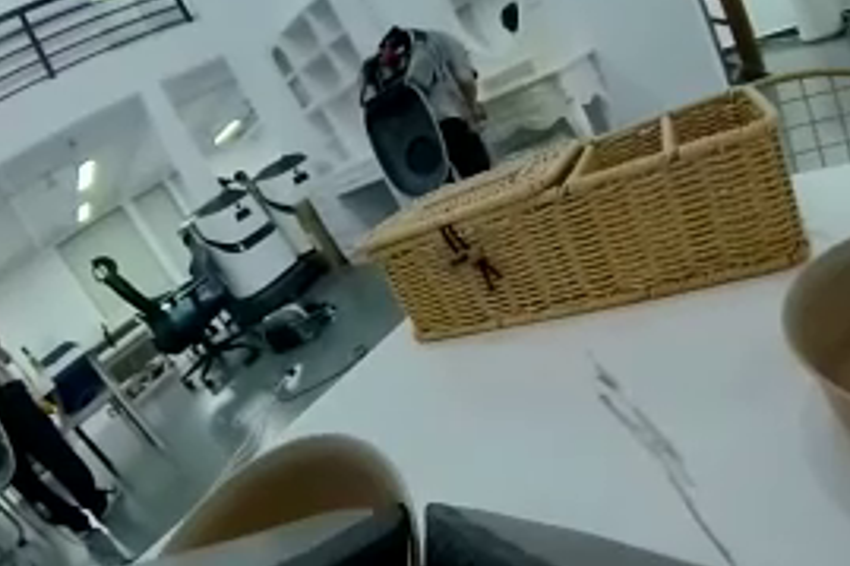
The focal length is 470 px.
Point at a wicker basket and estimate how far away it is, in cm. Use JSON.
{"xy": [680, 200], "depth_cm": 26.3}
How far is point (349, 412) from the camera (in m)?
0.36
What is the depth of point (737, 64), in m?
3.03
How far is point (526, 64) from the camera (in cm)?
248.4
